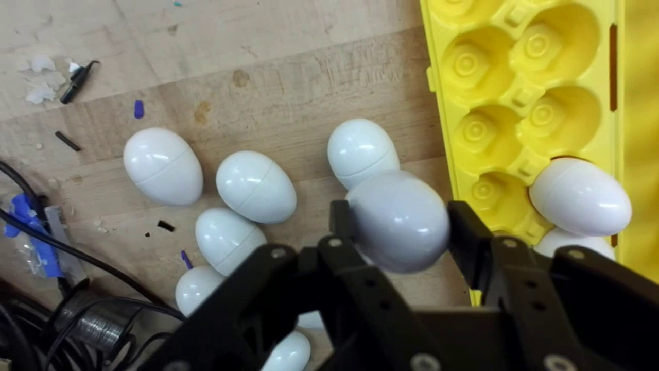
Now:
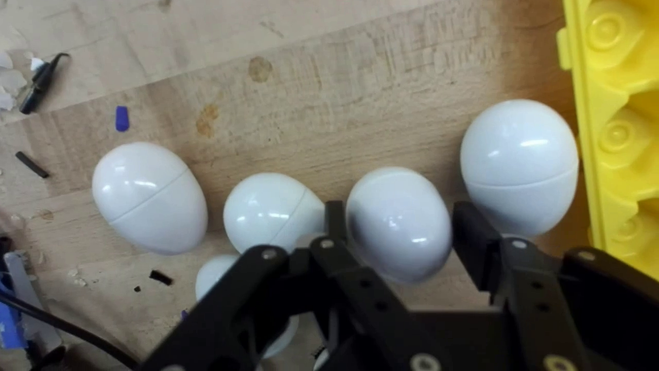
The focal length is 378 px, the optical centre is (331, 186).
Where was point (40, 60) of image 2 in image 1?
[76, 64]
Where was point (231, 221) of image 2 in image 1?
[221, 184]
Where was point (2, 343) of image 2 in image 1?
[44, 274]
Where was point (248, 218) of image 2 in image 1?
[233, 181]
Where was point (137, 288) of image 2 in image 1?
[147, 234]
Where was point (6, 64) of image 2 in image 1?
[50, 67]
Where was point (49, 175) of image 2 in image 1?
[81, 149]
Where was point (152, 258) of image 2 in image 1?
[159, 211]
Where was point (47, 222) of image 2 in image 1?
[77, 184]
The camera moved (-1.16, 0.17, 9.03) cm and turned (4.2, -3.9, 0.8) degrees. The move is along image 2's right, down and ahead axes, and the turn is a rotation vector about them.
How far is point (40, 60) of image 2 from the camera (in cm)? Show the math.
Same point in image 1: (76, 64)
Lens distortion: small
Corrected for the turn = (76, 64) rotated by (-4.2, 3.9, -0.8) degrees = (115, 101)
Disparity in x = 115 - 40 = 75 px
Pixels from centre = 115 - 331 = -216 px
Depth = (focal length * move right - pixels from centre * move ahead) / disparity = (378 * (-1.16) - (-216) * 9.03) / 75 = (-438.48 - (-1950.48)) / 75 = 1512 / 75 = 20.2 cm
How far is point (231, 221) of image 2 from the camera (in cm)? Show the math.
Same point in image 1: (221, 184)
Lens distortion: small
Corrected for the turn = (221, 184) rotated by (-4.2, 3.9, -0.8) degrees = (248, 213)
Disparity in x = 248 - 231 = 17 px
Pixels from centre = 248 - 331 = -83 px
Depth = (focal length * move right - pixels from centre * move ahead) / disparity = (378 * (-1.16) - (-83) * 9.03) / 17 = (-438.48 - (-749.49)) / 17 = 311.01 / 17 = 18.3 cm
